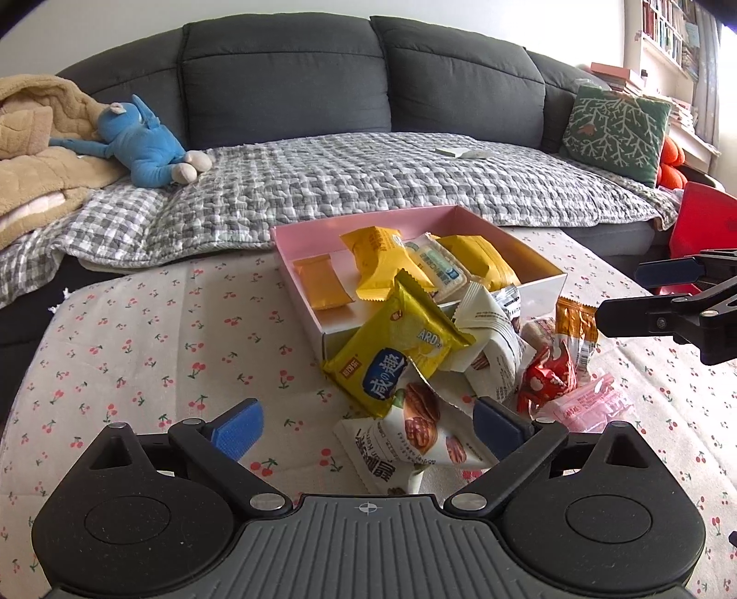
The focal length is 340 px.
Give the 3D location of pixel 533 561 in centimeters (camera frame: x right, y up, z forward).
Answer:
(2.5, -3.7, 3.8)

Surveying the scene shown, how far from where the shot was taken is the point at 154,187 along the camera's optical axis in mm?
532

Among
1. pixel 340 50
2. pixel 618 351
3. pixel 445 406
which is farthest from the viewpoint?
pixel 340 50

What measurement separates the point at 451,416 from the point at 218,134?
33.63 inches

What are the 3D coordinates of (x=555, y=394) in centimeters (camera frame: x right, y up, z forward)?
(12.8, -5.2, 20.9)

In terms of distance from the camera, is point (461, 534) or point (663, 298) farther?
point (663, 298)

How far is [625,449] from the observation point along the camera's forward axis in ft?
0.224

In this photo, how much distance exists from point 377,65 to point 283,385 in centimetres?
95.9

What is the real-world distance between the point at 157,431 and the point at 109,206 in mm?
412

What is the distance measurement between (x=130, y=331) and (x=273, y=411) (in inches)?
7.34

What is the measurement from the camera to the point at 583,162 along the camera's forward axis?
0.911m

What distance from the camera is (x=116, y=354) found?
10.18 inches

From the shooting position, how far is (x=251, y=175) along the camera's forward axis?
0.485 metres

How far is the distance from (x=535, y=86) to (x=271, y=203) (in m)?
1.094

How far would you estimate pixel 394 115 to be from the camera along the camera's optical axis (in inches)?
34.84

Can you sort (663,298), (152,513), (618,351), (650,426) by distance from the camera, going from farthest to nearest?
(618,351)
(650,426)
(663,298)
(152,513)

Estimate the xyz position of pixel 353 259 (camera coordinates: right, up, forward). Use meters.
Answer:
(-0.019, 0.068, 0.391)

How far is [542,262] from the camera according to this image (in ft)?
1.080

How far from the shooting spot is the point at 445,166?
19.94 inches

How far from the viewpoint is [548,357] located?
0.724ft

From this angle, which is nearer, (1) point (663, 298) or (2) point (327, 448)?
(1) point (663, 298)

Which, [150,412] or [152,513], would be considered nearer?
[152,513]

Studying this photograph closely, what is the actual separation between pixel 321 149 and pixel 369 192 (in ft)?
1.053
